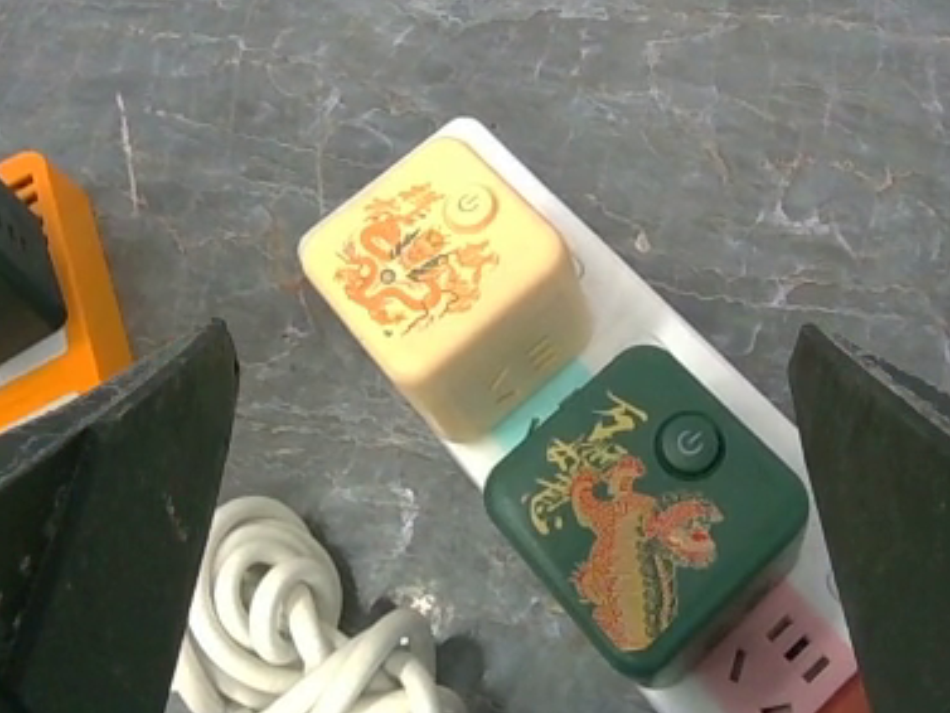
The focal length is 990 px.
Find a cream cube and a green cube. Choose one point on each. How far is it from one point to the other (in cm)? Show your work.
Cream cube: at (439, 278), depth ≈ 25.1 cm
Green cube: at (646, 512), depth ≈ 21.3 cm
Difference across the image ≈ 6.8 cm
Depth difference = 25.1 - 21.3 = 3.8 cm
Straight-line distance = sqrt(difference across the image^2 + depth difference^2) = sqrt(6.8^2 + 3.8^2) = 7.8 cm
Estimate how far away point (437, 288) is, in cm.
24.9
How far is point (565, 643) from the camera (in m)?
0.29
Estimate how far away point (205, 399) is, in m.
0.14
